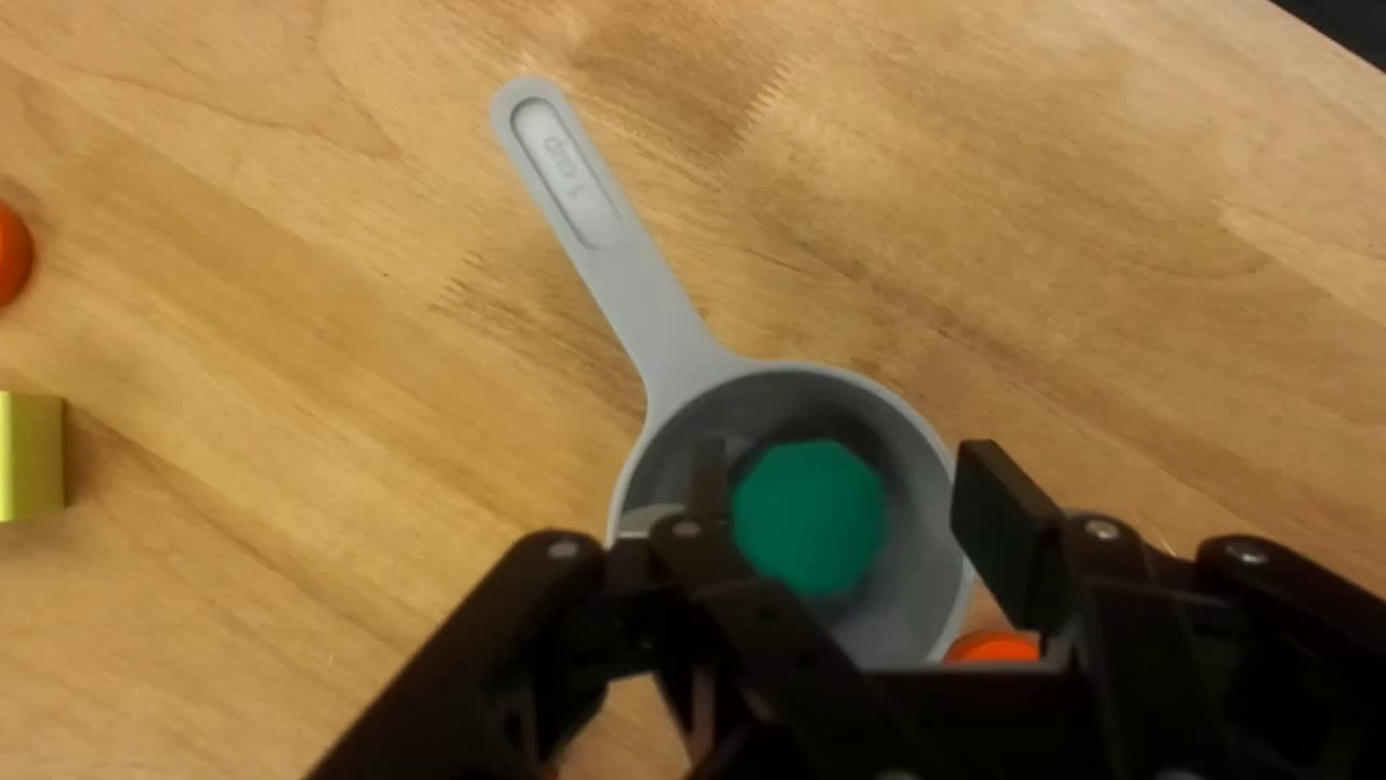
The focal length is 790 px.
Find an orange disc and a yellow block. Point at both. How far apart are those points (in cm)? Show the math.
Orange disc: pixel (16, 245), depth: about 23.1 cm
Yellow block: pixel (30, 413), depth: about 21.7 cm
Difference across the image: about 5.1 cm
Depth difference = 23.1 - 21.7 = 1.4 cm
Total distance = sqrt(difference across the image^2 + depth difference^2) = sqrt(5.1^2 + 1.4^2) = 5.3 cm
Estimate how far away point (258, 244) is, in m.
0.238
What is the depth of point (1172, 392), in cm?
24.8
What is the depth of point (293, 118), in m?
0.240
